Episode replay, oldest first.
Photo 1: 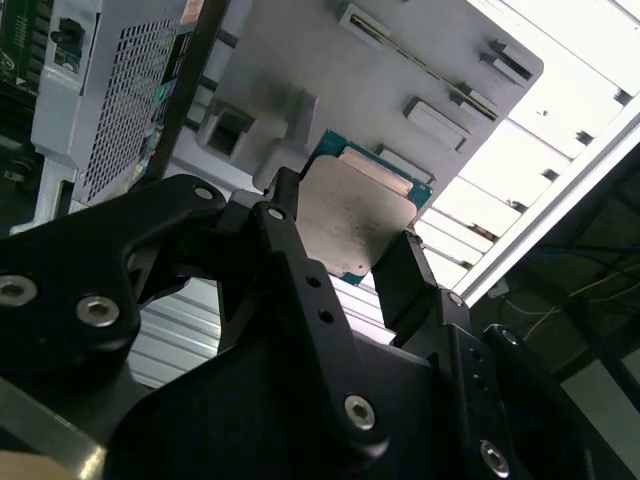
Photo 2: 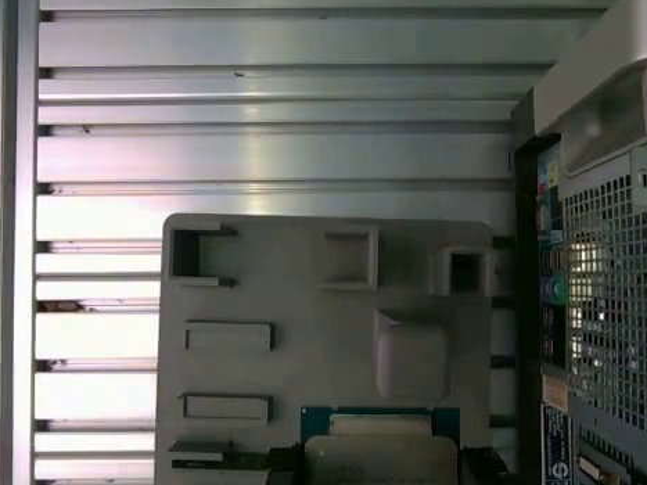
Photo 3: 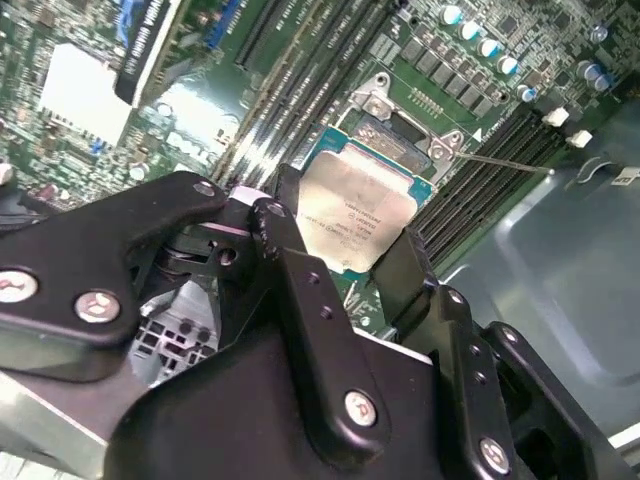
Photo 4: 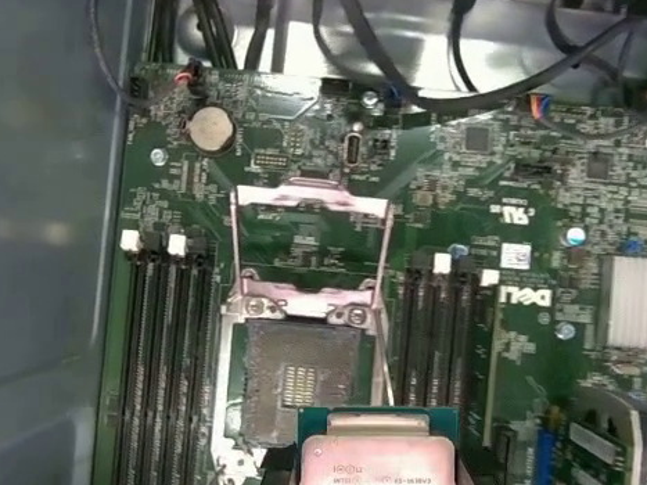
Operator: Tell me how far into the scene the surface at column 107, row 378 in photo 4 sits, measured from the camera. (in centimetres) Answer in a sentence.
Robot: The surface at column 107, row 378 in photo 4 has a depth from the camera of 25.5 centimetres.
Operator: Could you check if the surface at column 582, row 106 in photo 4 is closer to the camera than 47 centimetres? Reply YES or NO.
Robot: YES.
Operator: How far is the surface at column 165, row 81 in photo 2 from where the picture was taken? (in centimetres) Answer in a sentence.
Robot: The distance from the camera to the surface at column 165, row 81 in photo 2 is 37.9 centimetres.
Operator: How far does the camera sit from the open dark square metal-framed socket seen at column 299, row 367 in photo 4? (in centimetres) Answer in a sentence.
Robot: The depth at the open dark square metal-framed socket seen at column 299, row 367 in photo 4 is 24.9 centimetres.
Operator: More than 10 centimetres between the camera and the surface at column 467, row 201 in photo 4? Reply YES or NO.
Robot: YES.
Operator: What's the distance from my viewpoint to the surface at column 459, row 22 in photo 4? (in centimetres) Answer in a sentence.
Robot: The depth of the surface at column 459, row 22 in photo 4 is 26.5 centimetres.
